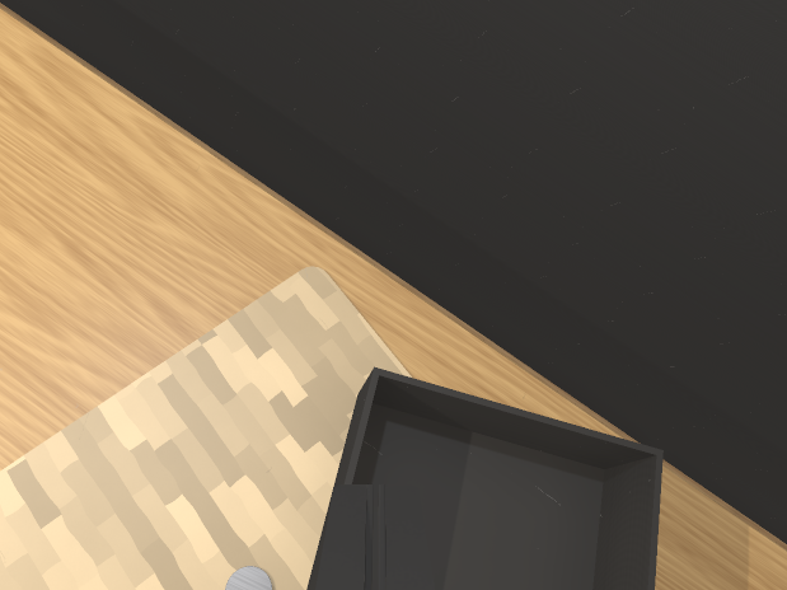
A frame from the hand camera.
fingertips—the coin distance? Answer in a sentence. The coin is located 271 millimeters from the end effector's fingertips.
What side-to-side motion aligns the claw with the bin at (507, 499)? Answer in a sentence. For the fingers to line up with the bin, the hand should shift 77 millimeters right.
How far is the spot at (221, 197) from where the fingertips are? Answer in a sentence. From the fingertips, the distance to the spot at (221, 197) comes to 351 millimeters.
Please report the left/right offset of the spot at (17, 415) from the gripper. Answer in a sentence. In the left-right direction, the spot at (17, 415) is displaced from the claw by 204 millimeters left.
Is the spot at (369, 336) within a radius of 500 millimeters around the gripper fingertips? Yes
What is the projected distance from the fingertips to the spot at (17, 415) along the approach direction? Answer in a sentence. The axial distance from the jaws to the spot at (17, 415) is 204 millimeters.
